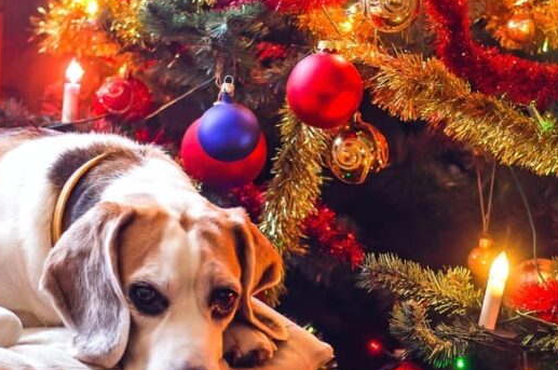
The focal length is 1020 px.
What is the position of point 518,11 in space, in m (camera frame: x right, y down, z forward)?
(0.59, -0.43, 2.49)

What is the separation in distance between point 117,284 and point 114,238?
9cm

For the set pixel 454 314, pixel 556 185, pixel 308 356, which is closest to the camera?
pixel 308 356

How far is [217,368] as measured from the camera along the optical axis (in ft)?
5.28

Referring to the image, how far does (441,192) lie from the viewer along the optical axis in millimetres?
2655

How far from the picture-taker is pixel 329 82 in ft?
6.60

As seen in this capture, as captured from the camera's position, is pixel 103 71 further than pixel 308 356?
Yes

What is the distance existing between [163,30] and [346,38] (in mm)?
414

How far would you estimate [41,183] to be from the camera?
6.71 ft

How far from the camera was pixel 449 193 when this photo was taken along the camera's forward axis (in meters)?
2.66

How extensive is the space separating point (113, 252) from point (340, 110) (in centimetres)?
57

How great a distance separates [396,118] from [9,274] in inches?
46.1

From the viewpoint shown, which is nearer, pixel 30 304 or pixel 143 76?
pixel 30 304

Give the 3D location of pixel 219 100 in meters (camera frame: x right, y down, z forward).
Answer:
(-0.13, -0.18, 2.20)

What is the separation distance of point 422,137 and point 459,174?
155mm

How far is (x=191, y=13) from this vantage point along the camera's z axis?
229 cm

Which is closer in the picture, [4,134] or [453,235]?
[4,134]

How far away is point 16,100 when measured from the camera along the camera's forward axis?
3.06m

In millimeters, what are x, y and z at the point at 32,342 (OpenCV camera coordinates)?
(-425, 273, 1793)

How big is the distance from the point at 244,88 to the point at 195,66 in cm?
16

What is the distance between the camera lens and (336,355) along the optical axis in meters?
2.71

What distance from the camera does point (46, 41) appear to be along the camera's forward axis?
2.85 m

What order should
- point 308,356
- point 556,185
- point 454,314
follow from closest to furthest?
1. point 308,356
2. point 454,314
3. point 556,185
